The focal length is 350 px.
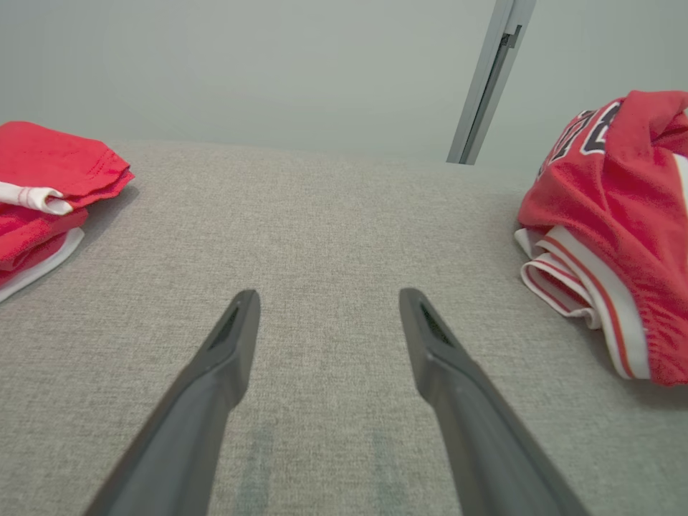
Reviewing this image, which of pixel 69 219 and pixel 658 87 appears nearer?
pixel 69 219

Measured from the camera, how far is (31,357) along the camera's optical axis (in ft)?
0.503

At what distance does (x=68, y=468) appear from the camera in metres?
0.125

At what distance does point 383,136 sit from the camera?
0.647 metres

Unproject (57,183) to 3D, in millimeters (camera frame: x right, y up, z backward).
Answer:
(-175, 46, -206)

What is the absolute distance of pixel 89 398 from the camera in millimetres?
144

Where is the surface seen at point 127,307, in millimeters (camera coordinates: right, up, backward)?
(-112, -26, -179)

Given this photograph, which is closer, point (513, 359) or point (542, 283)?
point (513, 359)

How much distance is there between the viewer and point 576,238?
199mm

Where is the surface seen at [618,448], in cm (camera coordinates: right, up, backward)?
(12.2, -8.5, -15.6)

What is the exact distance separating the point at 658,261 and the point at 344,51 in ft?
1.728

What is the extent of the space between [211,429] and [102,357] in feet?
0.402

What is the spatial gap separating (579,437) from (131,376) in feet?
0.658

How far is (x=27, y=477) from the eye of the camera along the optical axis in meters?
0.121

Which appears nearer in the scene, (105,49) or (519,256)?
(519,256)

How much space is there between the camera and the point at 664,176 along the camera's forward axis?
0.664 feet

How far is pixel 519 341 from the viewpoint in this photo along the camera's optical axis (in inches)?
7.58

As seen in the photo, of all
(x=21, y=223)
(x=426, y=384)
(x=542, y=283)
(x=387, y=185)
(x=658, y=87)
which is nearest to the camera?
(x=426, y=384)

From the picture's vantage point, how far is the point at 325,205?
0.279 meters

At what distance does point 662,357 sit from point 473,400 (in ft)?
0.500

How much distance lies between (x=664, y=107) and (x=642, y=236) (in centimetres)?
9.9

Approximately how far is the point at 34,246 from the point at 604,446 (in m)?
0.293

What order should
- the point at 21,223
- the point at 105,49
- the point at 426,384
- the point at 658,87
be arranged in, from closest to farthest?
the point at 426,384 < the point at 21,223 < the point at 105,49 < the point at 658,87
